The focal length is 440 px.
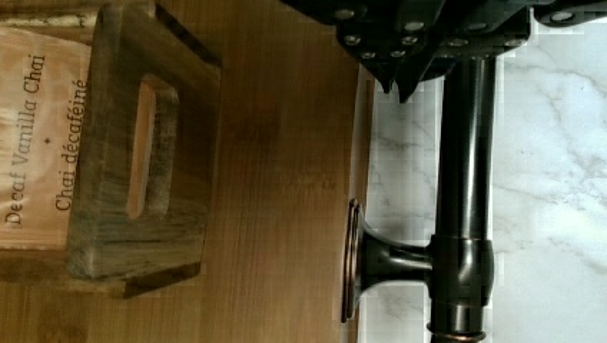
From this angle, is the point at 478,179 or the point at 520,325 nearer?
the point at 478,179

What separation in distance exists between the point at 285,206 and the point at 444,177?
0.081 metres

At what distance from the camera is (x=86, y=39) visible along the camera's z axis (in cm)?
13.2

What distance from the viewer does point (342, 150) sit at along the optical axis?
15.6cm

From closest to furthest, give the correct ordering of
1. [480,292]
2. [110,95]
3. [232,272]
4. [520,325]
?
1. [110,95]
2. [232,272]
3. [480,292]
4. [520,325]

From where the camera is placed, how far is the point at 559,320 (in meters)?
0.253

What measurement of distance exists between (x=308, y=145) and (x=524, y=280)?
17.6cm

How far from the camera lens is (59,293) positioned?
16.3 cm

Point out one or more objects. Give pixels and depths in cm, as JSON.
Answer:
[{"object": "wooden holder", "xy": [108, 135], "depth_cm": 10.4}, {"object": "handle", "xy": [464, 177], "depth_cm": 19.2}]

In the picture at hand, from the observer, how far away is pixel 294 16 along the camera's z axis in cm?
16.3

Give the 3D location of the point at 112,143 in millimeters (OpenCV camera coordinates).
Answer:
(-47, -6, 106)

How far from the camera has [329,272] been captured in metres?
0.153

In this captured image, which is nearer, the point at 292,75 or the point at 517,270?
the point at 292,75

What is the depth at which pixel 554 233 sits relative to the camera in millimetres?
257

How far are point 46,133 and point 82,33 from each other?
31 mm

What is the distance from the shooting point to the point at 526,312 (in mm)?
256

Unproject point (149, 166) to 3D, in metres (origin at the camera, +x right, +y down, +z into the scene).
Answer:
(-0.047, 0.000, 0.129)

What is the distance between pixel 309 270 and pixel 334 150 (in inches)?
1.69
